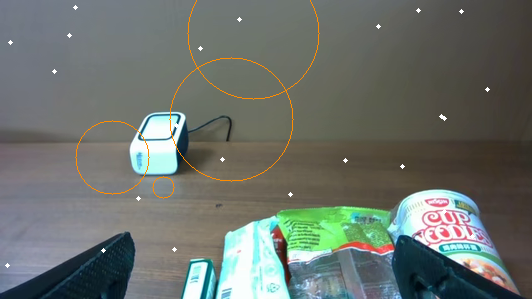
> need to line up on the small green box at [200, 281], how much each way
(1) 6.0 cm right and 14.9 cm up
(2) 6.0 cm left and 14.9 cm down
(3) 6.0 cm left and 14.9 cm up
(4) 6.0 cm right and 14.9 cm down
2
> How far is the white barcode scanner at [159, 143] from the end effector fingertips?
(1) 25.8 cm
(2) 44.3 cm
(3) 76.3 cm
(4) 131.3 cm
2
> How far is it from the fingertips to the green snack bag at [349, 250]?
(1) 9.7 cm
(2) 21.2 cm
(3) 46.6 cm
2
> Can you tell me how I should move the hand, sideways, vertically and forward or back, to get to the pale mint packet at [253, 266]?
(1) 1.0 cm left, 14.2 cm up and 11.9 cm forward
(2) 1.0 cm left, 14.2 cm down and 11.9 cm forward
2
